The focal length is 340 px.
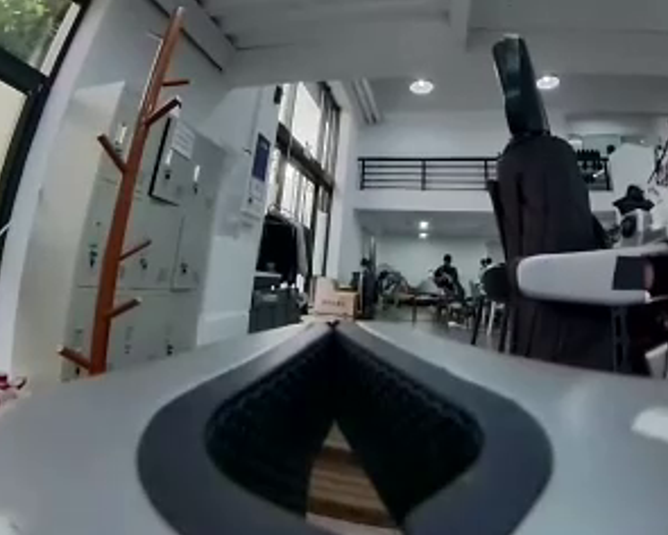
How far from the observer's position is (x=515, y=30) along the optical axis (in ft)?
6.449

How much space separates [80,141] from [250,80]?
1730 mm

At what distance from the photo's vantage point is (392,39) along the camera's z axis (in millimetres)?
2173

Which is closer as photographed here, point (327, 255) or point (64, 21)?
point (64, 21)

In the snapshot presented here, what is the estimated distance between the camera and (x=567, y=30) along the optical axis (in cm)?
186.3

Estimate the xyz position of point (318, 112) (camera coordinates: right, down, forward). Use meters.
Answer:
(-0.271, -2.501, 5.150)

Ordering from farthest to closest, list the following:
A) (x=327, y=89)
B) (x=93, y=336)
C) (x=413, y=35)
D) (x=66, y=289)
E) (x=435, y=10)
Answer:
1. (x=327, y=89)
2. (x=413, y=35)
3. (x=435, y=10)
4. (x=66, y=289)
5. (x=93, y=336)

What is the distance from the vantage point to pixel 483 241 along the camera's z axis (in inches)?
236.22

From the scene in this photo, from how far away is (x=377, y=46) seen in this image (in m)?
2.222

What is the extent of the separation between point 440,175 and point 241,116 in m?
3.886

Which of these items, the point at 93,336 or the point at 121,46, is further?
the point at 121,46

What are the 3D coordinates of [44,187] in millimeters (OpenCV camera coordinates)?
(-1396, -292, 1340)

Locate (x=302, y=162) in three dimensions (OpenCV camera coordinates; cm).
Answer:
(-49.7, -159.2, 504.9)

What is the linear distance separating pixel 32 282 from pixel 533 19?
3.439 metres

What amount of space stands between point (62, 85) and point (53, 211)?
754mm

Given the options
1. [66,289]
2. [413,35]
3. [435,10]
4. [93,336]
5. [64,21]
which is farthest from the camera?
[413,35]

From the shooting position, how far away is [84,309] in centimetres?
131.2

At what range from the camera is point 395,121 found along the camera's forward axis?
5910mm

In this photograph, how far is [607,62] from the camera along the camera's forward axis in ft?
5.990

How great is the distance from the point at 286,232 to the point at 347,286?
2247 millimetres

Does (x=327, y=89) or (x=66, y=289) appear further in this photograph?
(x=327, y=89)

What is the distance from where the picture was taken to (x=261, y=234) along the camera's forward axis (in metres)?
3.961

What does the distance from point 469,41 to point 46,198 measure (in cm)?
283.7
